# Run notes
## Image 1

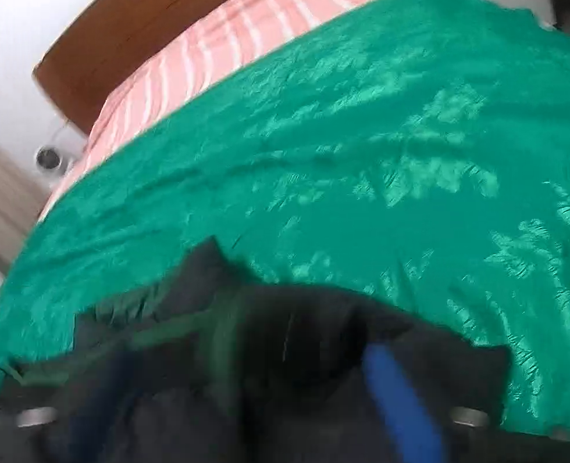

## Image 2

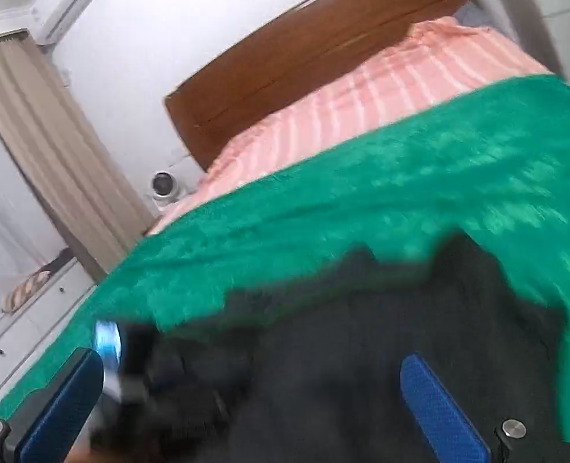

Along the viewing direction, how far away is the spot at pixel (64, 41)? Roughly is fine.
86 in.
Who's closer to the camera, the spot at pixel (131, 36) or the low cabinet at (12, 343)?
The low cabinet at (12, 343).
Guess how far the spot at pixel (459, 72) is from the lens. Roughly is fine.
44 in.
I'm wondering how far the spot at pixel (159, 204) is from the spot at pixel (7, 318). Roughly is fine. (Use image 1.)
21 in.
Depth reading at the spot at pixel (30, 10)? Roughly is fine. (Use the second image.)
76 in.
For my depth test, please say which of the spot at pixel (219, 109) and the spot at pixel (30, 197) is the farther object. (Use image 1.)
The spot at pixel (30, 197).
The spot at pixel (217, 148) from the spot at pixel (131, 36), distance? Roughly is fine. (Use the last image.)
40 in.
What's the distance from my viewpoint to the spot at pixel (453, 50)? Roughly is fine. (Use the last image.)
49 in.
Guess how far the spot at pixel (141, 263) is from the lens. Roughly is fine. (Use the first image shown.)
19 in.
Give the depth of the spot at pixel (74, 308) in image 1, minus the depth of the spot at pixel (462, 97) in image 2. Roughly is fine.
-15 in.
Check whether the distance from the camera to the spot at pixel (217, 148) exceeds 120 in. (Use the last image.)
No.
